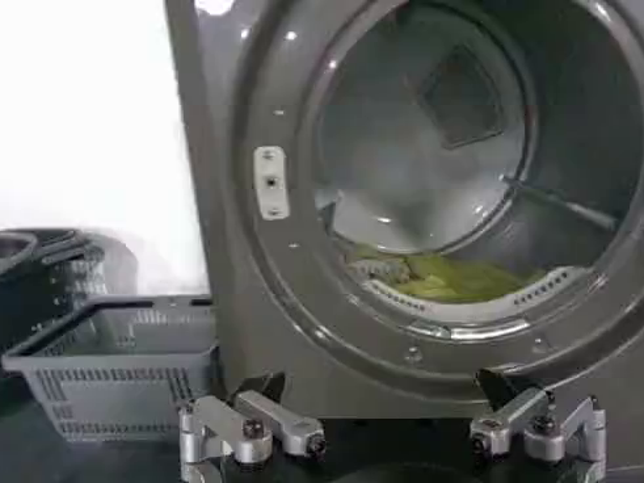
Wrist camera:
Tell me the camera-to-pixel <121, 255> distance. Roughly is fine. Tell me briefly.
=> 0.12 meters.
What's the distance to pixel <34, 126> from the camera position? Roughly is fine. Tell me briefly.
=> Around 0.11 meters.
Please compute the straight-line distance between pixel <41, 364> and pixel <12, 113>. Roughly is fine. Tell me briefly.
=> About 0.07 meters, straight-line.
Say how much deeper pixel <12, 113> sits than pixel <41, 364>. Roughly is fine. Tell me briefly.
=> by 0.03 meters
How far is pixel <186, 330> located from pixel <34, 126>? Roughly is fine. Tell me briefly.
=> Somewhere around 0.06 meters.
